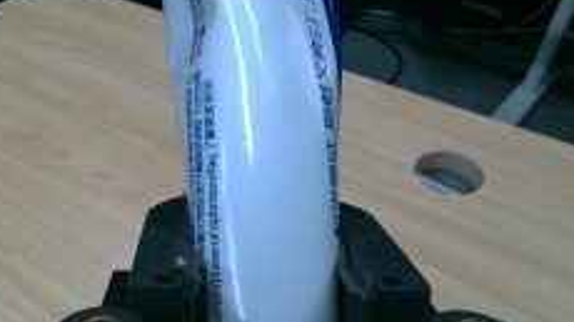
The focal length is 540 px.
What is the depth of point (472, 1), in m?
1.879
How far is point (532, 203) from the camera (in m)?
0.381
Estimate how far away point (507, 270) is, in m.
0.341
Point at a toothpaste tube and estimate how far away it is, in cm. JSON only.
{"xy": [253, 48], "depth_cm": 8.7}
